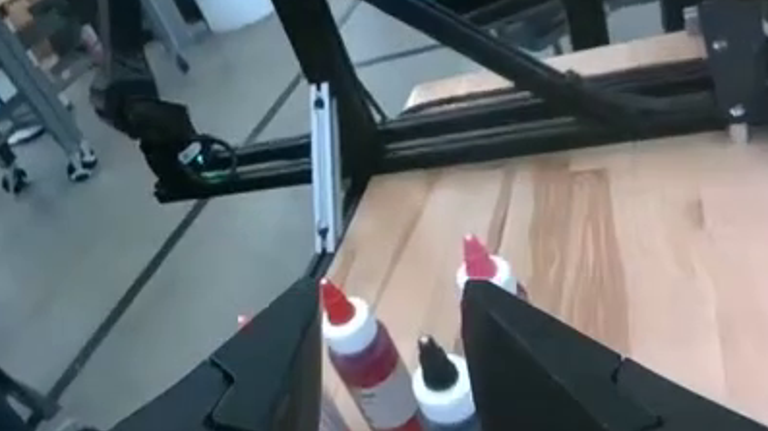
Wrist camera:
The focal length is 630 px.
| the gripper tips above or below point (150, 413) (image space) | Above. |
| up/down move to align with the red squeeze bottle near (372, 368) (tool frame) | Down: 14.4 centimetres. |
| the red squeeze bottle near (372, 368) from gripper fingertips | 23.0 centimetres. |
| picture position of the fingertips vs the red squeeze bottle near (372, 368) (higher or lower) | Higher. |
